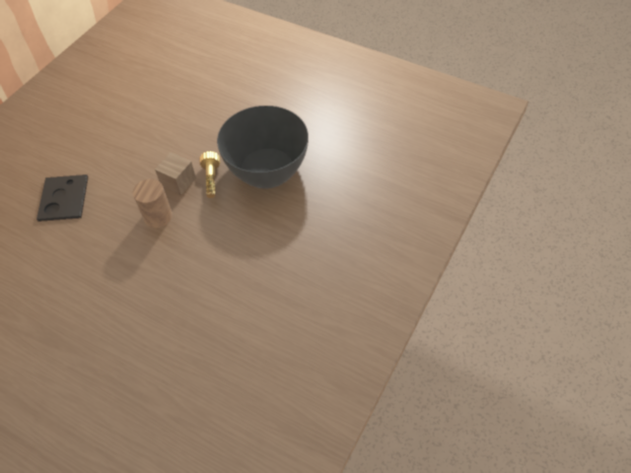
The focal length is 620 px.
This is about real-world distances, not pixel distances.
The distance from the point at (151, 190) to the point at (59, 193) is 9 inches.
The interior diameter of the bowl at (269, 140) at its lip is 6 inches.
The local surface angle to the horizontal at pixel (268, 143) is 56 degrees.
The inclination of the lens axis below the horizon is 55 degrees.
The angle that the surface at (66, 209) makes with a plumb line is 90 degrees.
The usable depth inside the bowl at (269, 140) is 3 inches.
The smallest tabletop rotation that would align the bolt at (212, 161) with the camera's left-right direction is 83 degrees.
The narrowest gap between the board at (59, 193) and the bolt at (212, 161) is 9 inches.
